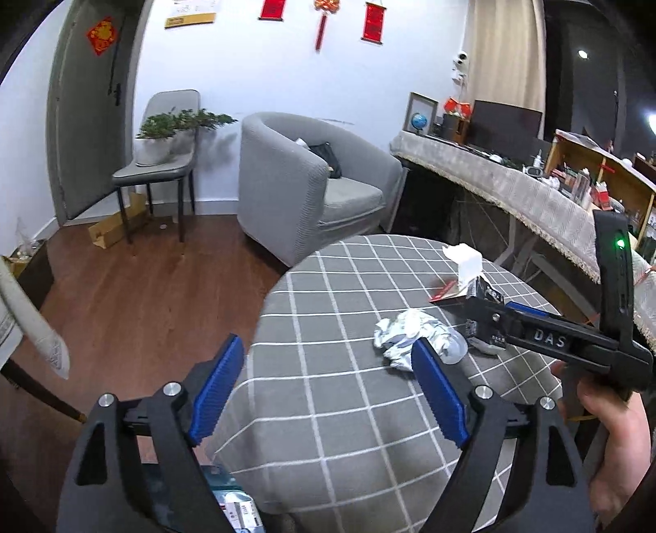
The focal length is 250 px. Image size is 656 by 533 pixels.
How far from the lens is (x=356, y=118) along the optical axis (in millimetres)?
1395

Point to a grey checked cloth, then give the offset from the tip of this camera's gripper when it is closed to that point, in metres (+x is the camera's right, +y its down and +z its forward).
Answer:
(328, 312), offset (0.002, 0.004, 0.109)

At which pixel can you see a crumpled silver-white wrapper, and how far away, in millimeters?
(400,336), 187 millimeters

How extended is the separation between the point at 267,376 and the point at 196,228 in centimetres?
140.2

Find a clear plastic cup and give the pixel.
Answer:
(453, 349)

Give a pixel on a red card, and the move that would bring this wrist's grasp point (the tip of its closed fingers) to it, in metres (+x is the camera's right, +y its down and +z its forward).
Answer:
(445, 289), offset (0.150, -0.012, 0.160)

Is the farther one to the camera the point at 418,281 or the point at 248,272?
the point at 248,272

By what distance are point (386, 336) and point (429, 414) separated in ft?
0.245

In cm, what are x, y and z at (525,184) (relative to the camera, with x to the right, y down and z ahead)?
(78.4, -34.3, 71.6)

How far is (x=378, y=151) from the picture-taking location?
1.210 m

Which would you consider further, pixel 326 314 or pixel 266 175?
pixel 266 175

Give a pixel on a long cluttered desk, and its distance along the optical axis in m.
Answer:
(513, 181), 0.772 m

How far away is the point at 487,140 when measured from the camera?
124.4 cm

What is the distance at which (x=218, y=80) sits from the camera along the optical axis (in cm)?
103.8

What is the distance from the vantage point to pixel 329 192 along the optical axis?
1.049 metres

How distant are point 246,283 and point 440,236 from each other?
57.51 inches

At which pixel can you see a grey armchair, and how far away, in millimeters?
(312, 181), 783 millimeters

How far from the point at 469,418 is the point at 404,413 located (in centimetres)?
11.6

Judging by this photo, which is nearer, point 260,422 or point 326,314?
point 260,422

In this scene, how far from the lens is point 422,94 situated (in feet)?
4.430

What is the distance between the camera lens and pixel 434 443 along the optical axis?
140 mm

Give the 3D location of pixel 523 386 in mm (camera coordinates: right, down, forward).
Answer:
(207, 120, 183)

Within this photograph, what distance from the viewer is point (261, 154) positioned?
34.75 inches
